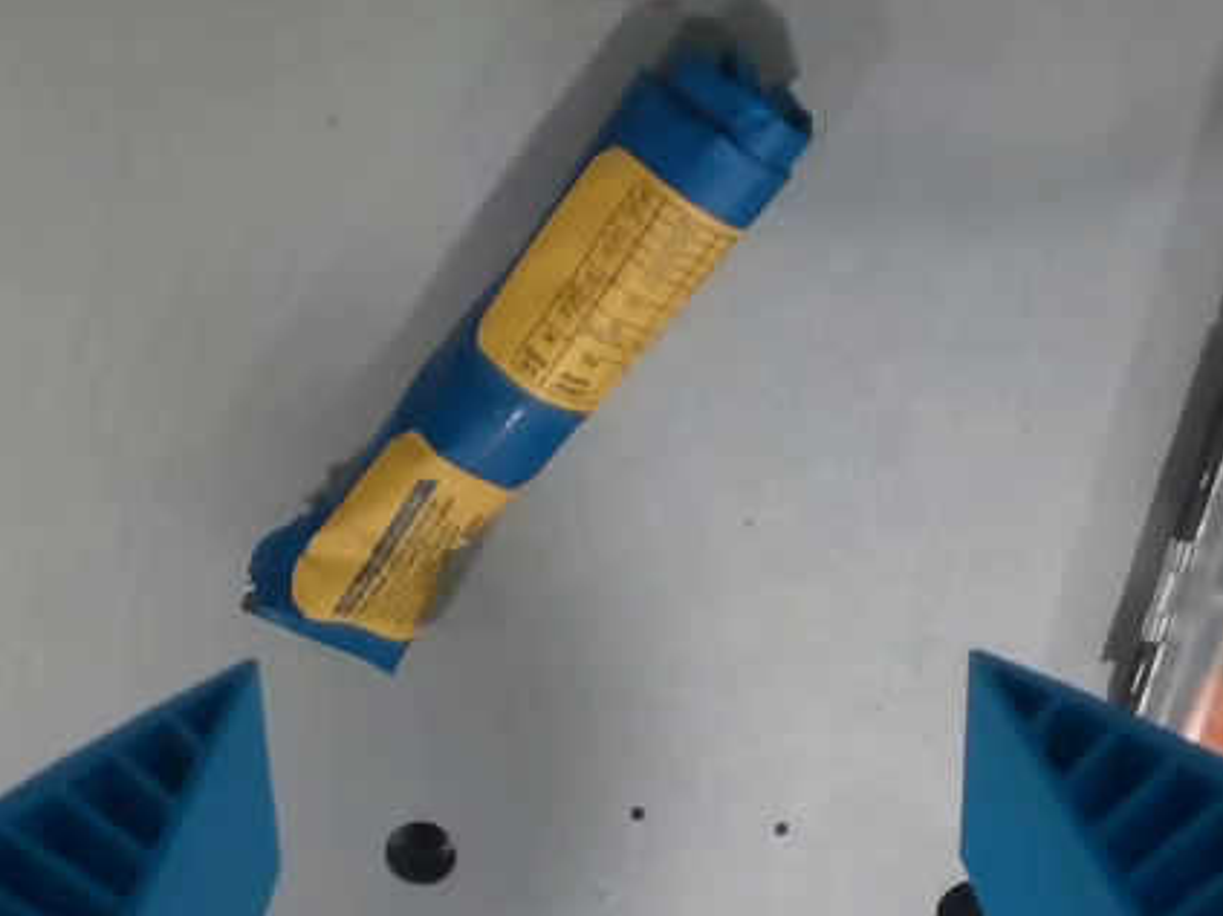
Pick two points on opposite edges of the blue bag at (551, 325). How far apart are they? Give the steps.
Actual size ≈ 15.1 cm
Edges: (303, 634), (761, 67)
Apparent size = √((761 - 303)² + (634 - 67)²) = 729 px
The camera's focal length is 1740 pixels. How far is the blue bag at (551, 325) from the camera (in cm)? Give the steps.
Distance from the camera = focal length · actual size / apparent size = 1740 · 15.1 / 729 = 36.0 cm
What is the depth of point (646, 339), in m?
0.354
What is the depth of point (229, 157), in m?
0.364
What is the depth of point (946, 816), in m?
0.439
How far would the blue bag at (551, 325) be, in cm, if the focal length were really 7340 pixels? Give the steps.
Distance from the camera = focal length · actual size / apparent size = 7340 · 15.1 / 729 = 152.0 cm
